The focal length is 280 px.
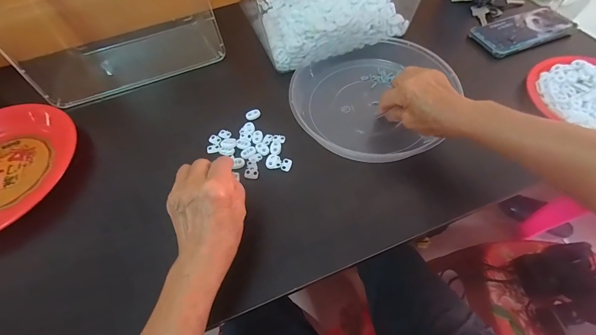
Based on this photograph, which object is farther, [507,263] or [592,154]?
[507,263]

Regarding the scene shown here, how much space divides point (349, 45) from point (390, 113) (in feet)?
0.558

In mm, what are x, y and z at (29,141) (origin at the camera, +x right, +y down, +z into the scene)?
(-422, -41, 444)

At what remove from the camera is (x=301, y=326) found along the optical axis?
48.4 centimetres

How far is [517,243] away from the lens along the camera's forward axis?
24.57 inches

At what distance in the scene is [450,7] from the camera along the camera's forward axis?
57.8 centimetres

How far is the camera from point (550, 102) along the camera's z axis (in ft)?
1.311

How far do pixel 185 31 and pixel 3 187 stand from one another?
16.03 inches

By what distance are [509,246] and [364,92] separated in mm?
497

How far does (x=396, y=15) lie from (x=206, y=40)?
1.167ft

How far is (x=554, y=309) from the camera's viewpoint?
0.526 m

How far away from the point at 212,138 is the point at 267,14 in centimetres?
30.5

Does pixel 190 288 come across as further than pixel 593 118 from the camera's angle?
No

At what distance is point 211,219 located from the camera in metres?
0.254

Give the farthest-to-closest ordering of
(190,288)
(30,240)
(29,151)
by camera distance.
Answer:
(30,240) > (29,151) > (190,288)

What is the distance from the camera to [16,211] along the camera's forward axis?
36.7 centimetres

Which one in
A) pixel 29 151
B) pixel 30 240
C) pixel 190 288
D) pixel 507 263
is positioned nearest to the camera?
pixel 190 288

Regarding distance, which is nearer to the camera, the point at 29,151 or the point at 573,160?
the point at 573,160

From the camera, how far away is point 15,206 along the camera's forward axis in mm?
372

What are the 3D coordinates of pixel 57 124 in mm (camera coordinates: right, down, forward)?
(-373, -67, 437)

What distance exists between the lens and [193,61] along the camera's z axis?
607mm

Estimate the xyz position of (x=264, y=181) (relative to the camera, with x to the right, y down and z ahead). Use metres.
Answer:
(-0.045, 0.019, 0.376)

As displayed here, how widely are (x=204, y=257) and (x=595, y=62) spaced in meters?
0.618
